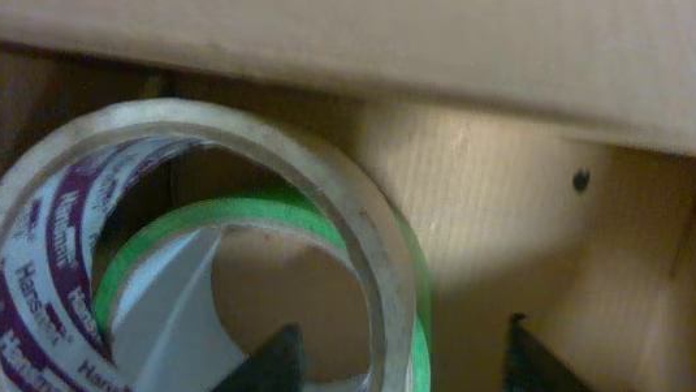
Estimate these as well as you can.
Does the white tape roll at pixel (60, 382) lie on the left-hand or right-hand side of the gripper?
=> Left for the white tape roll at pixel (60, 382).
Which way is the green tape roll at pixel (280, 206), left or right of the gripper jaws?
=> From what I can see, left.
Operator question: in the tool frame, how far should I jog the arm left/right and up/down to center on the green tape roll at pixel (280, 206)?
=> It's 0.033 meters to the left and 0.021 meters up in the gripper's frame.
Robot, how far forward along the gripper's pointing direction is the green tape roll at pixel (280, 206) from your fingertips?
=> About 0.027 meters, forward only.
